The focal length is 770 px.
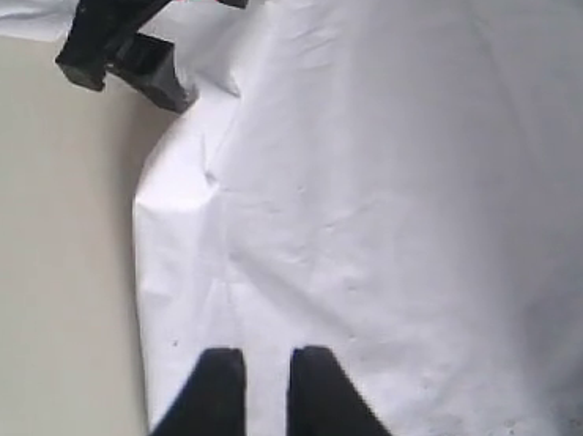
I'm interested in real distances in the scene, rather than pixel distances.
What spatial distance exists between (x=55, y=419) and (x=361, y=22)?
0.33 metres

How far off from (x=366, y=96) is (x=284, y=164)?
0.08 meters

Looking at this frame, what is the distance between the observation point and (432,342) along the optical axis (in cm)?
45.8

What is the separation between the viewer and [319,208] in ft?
1.59

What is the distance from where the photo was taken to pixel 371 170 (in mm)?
501

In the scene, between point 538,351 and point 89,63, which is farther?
point 538,351

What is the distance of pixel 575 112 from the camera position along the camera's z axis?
1.766ft

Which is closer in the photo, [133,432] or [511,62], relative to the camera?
[133,432]

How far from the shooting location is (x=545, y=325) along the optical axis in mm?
471

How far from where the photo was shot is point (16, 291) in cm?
44.4

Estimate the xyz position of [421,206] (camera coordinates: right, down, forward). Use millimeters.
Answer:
(82, -7, 495)

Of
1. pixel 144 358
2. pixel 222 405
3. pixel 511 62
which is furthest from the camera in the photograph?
pixel 511 62

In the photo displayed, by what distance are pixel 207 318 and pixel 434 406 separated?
13.6 cm

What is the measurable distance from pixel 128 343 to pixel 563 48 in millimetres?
366

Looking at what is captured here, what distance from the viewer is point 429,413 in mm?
441

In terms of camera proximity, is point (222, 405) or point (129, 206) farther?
point (129, 206)

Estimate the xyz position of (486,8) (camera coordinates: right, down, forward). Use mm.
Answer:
(142, -153, 570)

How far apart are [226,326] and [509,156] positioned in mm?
220

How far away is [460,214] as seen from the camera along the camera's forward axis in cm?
49.5

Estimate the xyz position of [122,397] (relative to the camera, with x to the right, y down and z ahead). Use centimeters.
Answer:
(-9.2, 9.8, 42.5)

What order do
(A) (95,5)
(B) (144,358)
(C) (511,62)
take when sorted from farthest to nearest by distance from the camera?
(C) (511,62)
(B) (144,358)
(A) (95,5)

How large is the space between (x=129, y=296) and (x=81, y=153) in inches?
4.01

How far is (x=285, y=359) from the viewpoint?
0.44 metres
